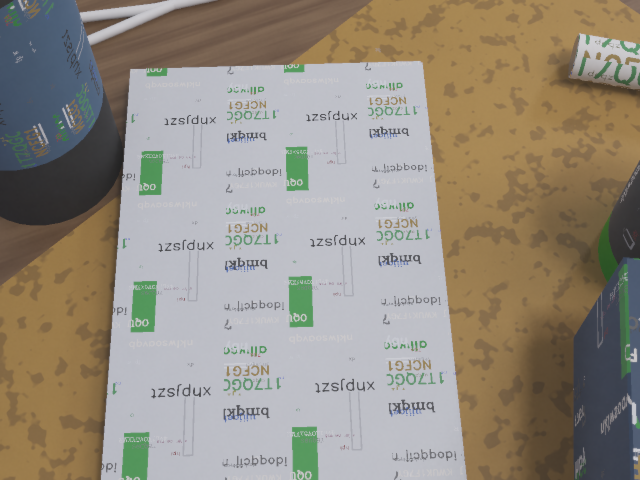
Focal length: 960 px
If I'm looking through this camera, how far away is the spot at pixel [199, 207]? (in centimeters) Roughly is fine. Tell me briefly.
It's about 36 cm away.

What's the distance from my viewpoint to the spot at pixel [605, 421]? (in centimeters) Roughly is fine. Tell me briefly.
Around 29 cm.

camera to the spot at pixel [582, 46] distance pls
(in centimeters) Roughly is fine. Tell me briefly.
39 cm from the camera.

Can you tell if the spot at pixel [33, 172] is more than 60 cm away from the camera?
No.

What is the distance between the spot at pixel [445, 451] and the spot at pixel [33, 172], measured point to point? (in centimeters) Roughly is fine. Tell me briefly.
About 17 cm apart.

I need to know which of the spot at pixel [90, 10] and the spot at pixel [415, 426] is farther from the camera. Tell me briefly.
The more distant is the spot at pixel [90, 10].

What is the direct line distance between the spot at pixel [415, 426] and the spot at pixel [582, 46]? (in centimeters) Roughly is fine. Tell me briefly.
~17 cm

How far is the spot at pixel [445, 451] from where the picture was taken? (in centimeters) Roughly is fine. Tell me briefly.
It's 31 cm away.

